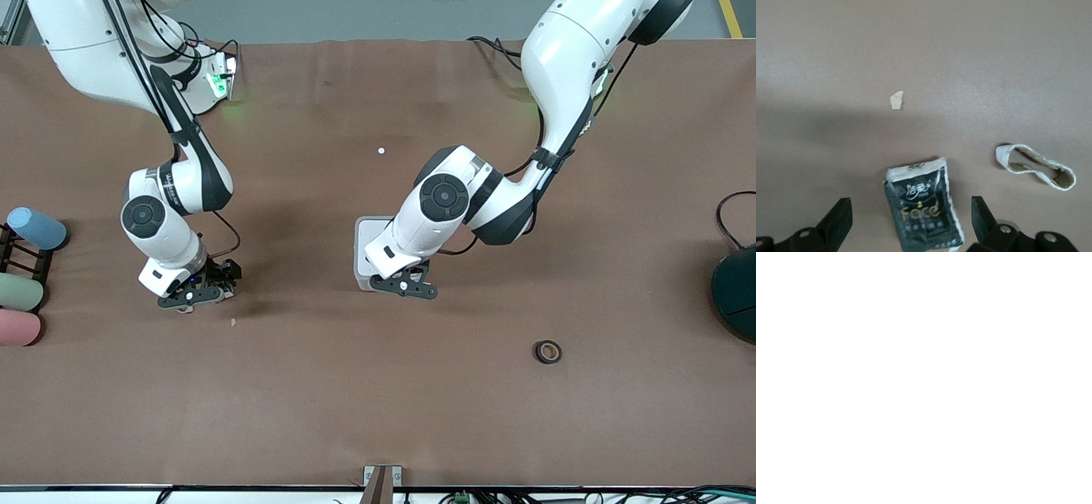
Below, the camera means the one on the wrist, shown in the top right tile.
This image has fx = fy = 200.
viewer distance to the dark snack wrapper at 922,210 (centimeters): 16.2
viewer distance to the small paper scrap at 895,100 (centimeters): 18.8
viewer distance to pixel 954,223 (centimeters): 16.3
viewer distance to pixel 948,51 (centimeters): 18.6
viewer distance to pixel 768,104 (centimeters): 18.6
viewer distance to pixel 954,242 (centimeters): 16.3
